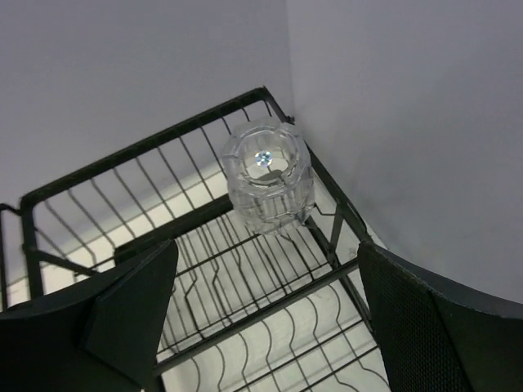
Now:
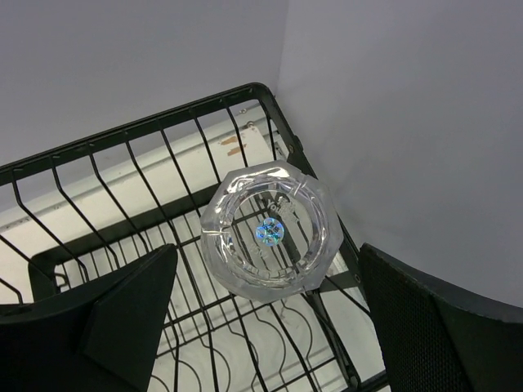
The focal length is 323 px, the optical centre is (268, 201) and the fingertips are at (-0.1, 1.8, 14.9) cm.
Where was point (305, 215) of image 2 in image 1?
[285, 147]
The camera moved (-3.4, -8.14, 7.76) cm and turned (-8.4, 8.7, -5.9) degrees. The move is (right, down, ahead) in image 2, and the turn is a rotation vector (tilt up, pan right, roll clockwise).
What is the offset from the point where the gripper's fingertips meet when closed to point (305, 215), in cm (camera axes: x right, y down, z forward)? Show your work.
Match in image 1: (285, 147)
Lens distortion: small
Without the rotation = (285, 147) rotated by (8.4, -8.7, 5.9) degrees = (244, 96)
Parallax in y = 96 - 215 = -119 px
Pixels from centre = 96 - 201 = -105 px
Depth = (focal length * move down - pixels from centre * move ahead) / parallax = (323 * (-8.14) - (-105) * 7.76) / (-119) = (-2629.22 - (-814.8)) / (-119) = -1814.42 / (-119) = 15.2 cm
Right of the camera = (x - centre x) * depth / focal length = (305 - 268) * 15.2 / 323 = 1.7 cm
Down from the camera = (y - centre y) * depth / focal length = (215 - 201) * 15.2 / 323 = 0.7 cm
Offset = (right, down, depth) - fingertips = (1.7, 0.7, 15.2) - (-0.1, 1.8, 14.9) = (1.8, -1.1, 0.3) cm
Between the fingers? maybe
